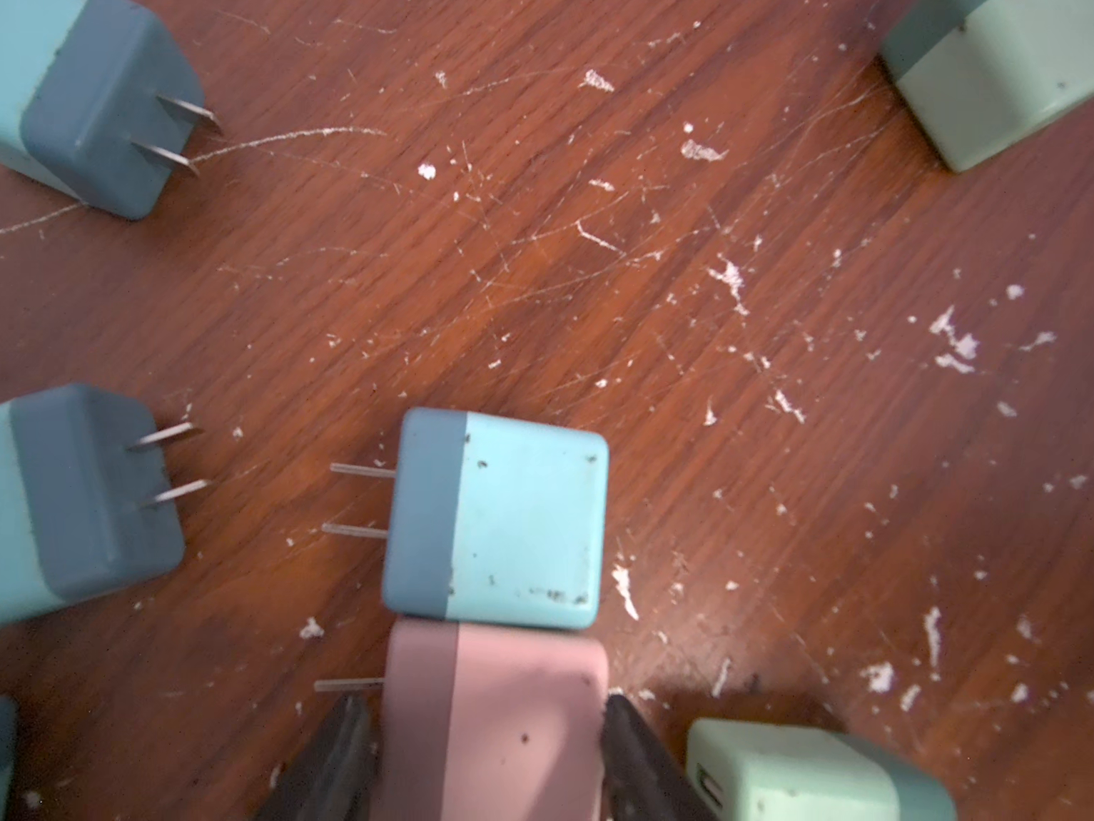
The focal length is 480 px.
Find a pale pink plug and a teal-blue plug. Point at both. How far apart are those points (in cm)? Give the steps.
Pale pink plug: pixel (489, 713), depth ~ 8.5 cm
Teal-blue plug: pixel (496, 517), depth ~ 9.7 cm
Gap in the image plane ~ 3.0 cm
Depth gap = 9.7 - 8.5 = 1.2 cm
Total distance = sqrt(gap in the image plane**2 + depth gap**2) = sqrt(3.0**2 + 1.2**2) = 3.2 cm
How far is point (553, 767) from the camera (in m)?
0.084
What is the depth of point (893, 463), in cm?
13.2
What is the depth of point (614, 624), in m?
0.122
